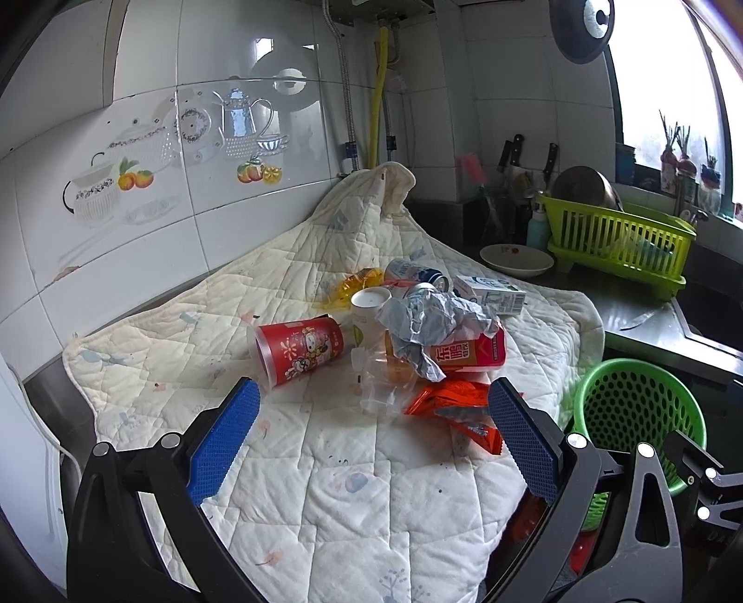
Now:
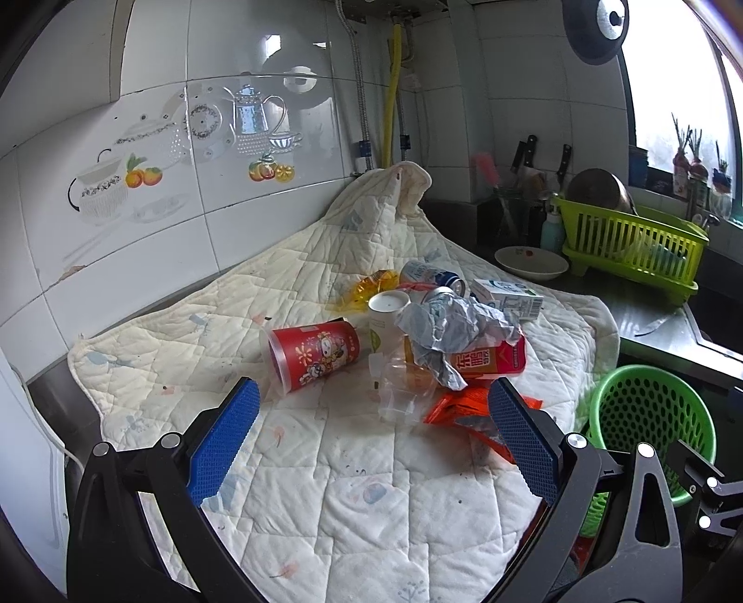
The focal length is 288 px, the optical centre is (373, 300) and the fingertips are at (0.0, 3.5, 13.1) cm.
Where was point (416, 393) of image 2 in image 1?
[396, 385]
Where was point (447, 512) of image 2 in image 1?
[427, 501]
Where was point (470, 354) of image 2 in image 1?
[449, 346]
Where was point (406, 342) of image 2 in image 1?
[386, 336]
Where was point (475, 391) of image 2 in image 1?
[455, 383]
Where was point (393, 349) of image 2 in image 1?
[374, 343]
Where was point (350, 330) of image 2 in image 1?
[334, 326]
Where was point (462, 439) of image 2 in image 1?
[443, 430]
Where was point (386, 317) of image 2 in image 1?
[368, 313]
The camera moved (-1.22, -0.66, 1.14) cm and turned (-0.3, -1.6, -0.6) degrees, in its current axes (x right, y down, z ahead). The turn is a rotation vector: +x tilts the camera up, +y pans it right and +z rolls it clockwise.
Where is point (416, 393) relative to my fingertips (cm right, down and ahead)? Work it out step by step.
Same point in image 1: (396, 385)
Lens distortion: too large to triangulate
Depth ≈ 29.3 cm
Right of the camera ≈ 4.6 cm
Down from the camera ≈ 10.0 cm
Offset = (right, down, depth) - fingertips = (4.6, 10.0, 29.3) - (0.0, 3.5, 13.1) = (4.6, 6.5, 16.2) cm
Would closing now pinch that exact spot? no
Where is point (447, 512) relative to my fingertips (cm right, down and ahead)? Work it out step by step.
Same point in image 1: (427, 501)
Lens distortion: too large to triangulate
Depth ≈ 18.9 cm
Right of the camera ≈ 6.3 cm
Down from the camera ≈ 18.1 cm
Offset = (right, down, depth) - fingertips = (6.3, 18.1, 18.9) - (0.0, 3.5, 13.1) = (6.3, 14.6, 5.8) cm
Would closing now pinch that exact spot? no
